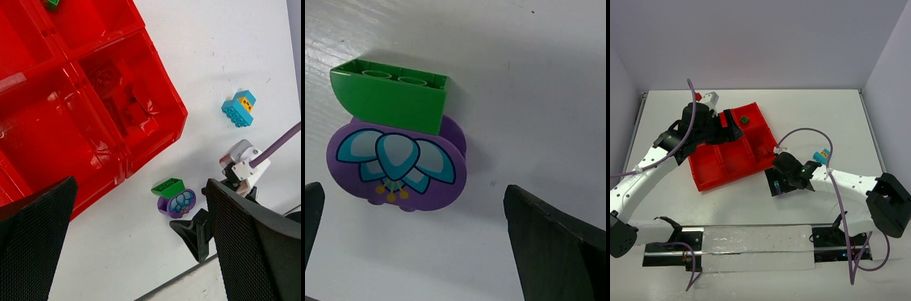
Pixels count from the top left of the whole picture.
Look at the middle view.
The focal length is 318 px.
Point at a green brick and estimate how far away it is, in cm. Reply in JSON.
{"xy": [390, 98], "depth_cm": 11.8}
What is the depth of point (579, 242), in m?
0.081
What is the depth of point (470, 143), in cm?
16.3
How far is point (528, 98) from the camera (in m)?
0.150
